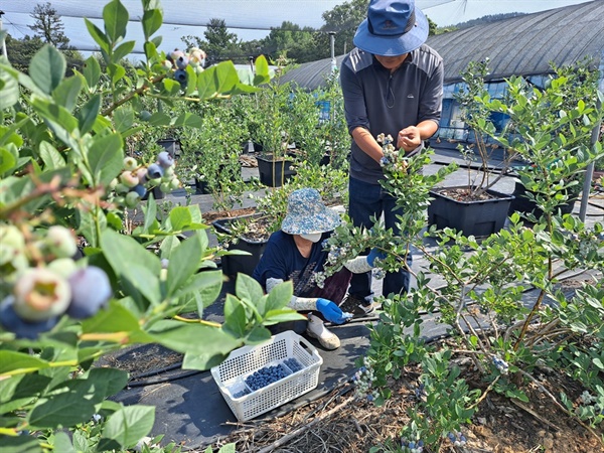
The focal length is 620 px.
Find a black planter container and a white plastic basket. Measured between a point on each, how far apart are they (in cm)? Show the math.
Black planter container: at (469, 213), depth ≈ 438.7 cm
White plastic basket: at (267, 358), depth ≈ 273.4 cm
Gap in the image plane ≈ 148.9 cm
Depth gap = 438.7 − 273.4 = 165.3 cm
Distance = √(gap in the image plane² + depth gap²) = √(148.9² + 165.3²) = 222.5 cm
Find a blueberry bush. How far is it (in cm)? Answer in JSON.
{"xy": [491, 278], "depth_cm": 226.0}
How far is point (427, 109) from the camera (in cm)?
287.0
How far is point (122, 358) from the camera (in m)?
2.861
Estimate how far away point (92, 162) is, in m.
1.119
